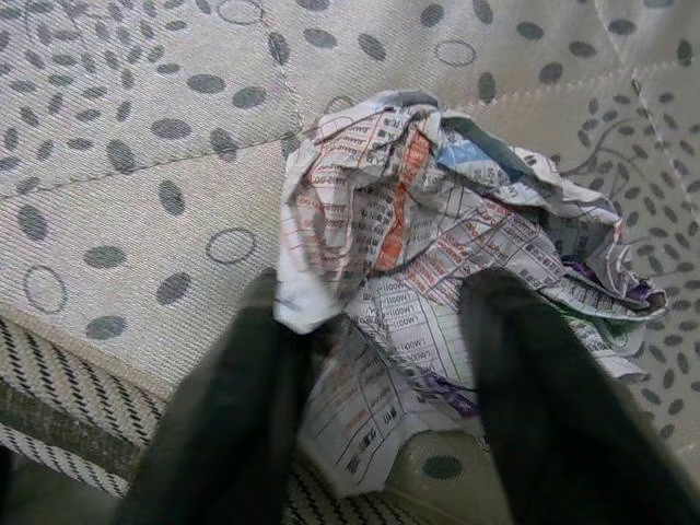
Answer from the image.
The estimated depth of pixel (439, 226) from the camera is 10cm.
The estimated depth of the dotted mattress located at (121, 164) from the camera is 10cm.
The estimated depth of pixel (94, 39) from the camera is 11cm.
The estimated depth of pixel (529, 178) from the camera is 10cm.
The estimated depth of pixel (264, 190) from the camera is 10cm.
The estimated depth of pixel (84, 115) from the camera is 10cm.
